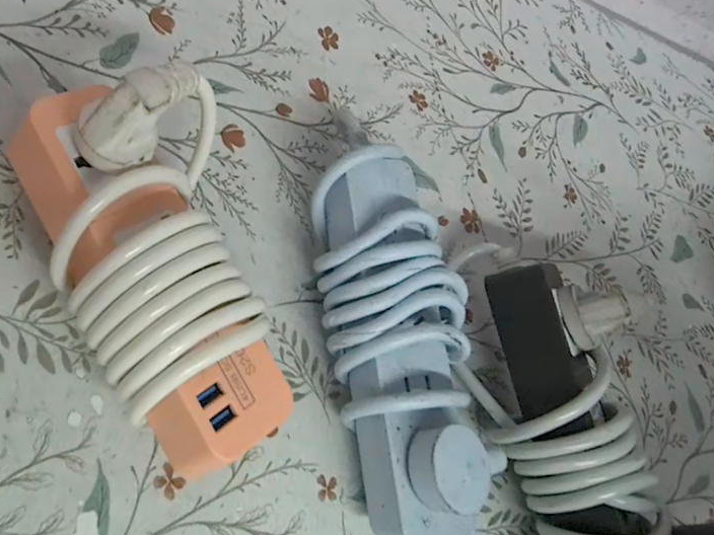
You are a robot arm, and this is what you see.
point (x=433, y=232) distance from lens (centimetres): 35
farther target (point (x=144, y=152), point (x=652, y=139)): point (x=652, y=139)
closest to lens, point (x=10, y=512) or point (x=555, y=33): point (x=10, y=512)
